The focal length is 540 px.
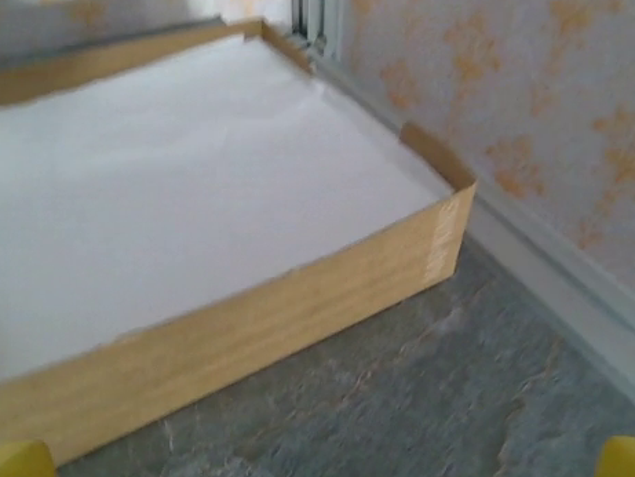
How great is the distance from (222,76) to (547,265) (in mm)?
217

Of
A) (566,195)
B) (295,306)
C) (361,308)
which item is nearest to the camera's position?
(295,306)

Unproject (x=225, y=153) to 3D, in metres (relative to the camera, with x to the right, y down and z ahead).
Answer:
(-0.045, -0.041, 0.264)

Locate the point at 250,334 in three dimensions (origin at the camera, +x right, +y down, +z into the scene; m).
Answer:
(-0.026, 0.037, 0.205)

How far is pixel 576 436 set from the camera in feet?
0.684

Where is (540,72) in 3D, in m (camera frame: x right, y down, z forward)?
(0.141, -0.104, 0.340)

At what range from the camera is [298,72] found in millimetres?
327

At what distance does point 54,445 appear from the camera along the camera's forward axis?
0.186 m

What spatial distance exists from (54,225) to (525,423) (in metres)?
0.208

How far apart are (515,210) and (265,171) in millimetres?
183

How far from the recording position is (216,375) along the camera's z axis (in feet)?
0.691

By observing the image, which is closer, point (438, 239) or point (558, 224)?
point (438, 239)

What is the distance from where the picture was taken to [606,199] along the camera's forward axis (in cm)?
32.5

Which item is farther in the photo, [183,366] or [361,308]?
[361,308]

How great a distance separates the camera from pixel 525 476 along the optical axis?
196mm

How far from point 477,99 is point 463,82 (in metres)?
0.018

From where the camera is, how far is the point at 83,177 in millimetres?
246

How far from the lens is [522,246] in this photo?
313 mm

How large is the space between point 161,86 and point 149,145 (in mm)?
61

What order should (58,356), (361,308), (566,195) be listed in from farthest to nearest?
(566,195) > (361,308) > (58,356)

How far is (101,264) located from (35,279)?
0.079 feet

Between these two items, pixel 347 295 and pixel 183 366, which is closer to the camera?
pixel 183 366

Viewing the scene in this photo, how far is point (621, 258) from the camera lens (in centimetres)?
32.9
